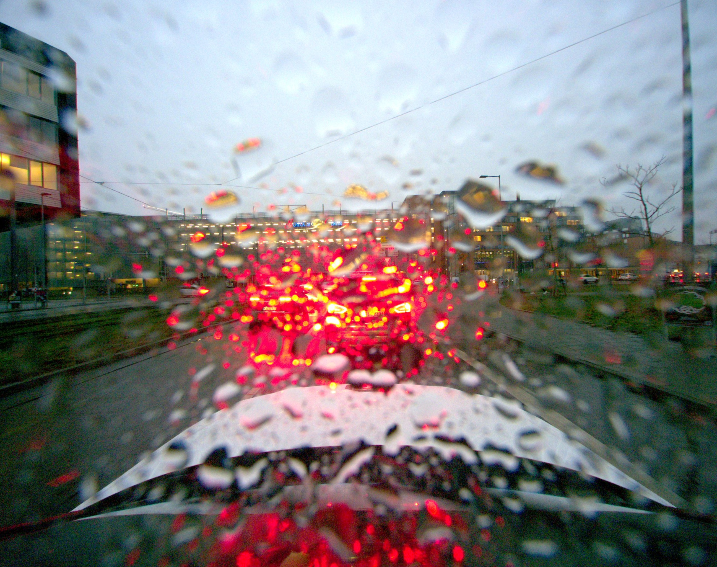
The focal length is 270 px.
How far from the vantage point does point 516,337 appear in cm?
688

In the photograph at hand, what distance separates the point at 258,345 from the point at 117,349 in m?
4.46

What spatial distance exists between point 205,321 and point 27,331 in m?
5.38

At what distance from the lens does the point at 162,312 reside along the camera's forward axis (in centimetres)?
1449

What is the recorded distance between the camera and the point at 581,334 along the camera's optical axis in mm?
6547

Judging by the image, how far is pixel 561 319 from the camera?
27.7ft

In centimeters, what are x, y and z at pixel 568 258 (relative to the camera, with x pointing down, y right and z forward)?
(-291, 2600, 3412)

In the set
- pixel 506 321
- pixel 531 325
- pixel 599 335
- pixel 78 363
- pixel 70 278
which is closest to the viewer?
pixel 78 363

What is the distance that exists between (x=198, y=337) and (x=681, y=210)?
11885 mm

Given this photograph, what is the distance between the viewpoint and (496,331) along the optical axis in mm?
7691

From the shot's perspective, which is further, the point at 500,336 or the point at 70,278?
the point at 70,278

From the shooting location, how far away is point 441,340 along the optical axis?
23.1 ft

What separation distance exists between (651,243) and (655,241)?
0.13 m

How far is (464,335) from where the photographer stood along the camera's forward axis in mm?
7699

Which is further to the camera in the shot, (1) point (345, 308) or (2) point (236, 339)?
(2) point (236, 339)

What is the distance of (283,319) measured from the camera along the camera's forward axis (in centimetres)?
1036

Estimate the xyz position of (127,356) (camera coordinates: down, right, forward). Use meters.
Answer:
(1.57, -5.06, 5.74)

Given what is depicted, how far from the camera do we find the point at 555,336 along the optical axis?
6.54 meters

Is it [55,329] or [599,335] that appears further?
[55,329]

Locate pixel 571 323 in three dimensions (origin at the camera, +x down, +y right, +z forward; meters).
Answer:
(1.19, 6.11, 7.89)

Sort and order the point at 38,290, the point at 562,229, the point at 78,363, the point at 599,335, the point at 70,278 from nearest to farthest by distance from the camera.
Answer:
the point at 78,363 < the point at 599,335 < the point at 562,229 < the point at 38,290 < the point at 70,278

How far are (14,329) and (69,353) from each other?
26.0 feet

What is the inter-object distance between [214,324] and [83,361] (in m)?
4.36
